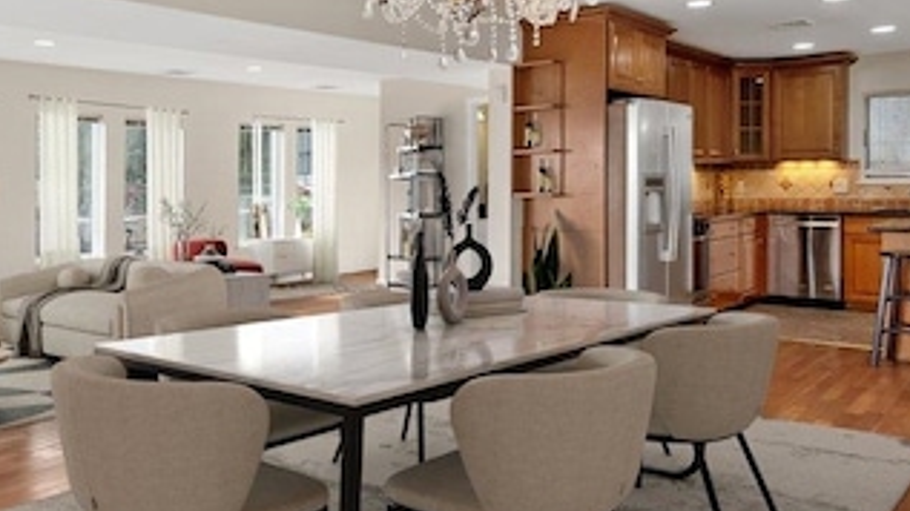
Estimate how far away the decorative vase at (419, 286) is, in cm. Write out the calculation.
Endpoints: (419, 228), (419, 332)
True span ≈ 35.4 cm
Span in pixels = 332 − 228 = 104 px
Focal length ≈ 930 px
Distance = focal length × true span ÷ span in pixels = 930 × 35.4 ÷ 104 = 316.6 cm
